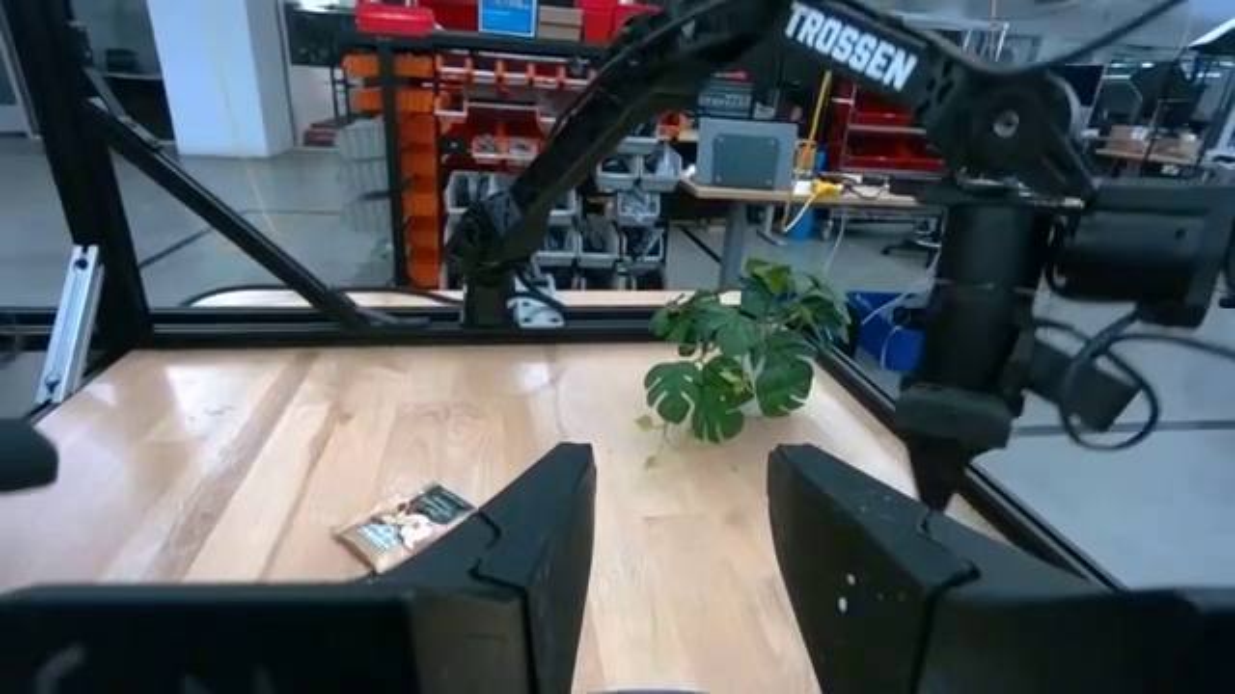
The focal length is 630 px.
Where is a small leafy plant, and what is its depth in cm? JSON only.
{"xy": [747, 344], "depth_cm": 51.4}
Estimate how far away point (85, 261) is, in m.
0.576
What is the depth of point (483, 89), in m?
2.438
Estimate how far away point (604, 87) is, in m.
0.507
